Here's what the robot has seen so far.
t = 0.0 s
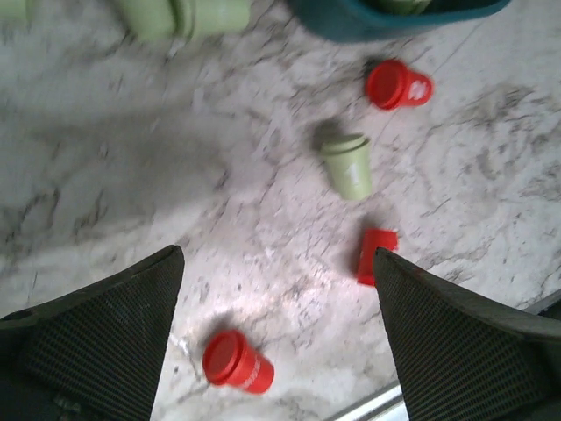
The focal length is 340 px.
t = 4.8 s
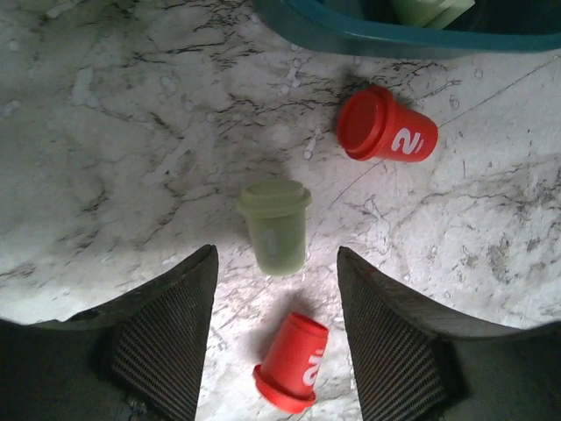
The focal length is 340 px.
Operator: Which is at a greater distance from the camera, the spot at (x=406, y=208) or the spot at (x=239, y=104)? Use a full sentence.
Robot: Comparing how far the spot at (x=406, y=208) and the spot at (x=239, y=104) are from the camera, the farther is the spot at (x=406, y=208).
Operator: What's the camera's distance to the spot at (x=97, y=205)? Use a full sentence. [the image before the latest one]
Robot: The z-distance from the camera to the spot at (x=97, y=205) is 209 mm.
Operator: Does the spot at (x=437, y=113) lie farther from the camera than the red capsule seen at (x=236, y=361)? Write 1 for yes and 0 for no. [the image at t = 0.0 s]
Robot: 1
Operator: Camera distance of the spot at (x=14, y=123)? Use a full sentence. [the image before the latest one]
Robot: The estimated depth of the spot at (x=14, y=123) from the camera is 191 mm.
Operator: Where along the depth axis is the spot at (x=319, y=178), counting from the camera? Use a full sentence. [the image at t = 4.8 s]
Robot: Looking through the camera, the spot at (x=319, y=178) is about 190 mm away.
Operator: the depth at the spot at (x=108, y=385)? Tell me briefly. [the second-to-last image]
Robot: The spot at (x=108, y=385) sits 86 mm from the camera.
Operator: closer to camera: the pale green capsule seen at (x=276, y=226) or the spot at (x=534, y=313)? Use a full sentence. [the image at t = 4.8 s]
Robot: Of the pale green capsule seen at (x=276, y=226) and the spot at (x=534, y=313), the one in front from the camera's view is the pale green capsule seen at (x=276, y=226).
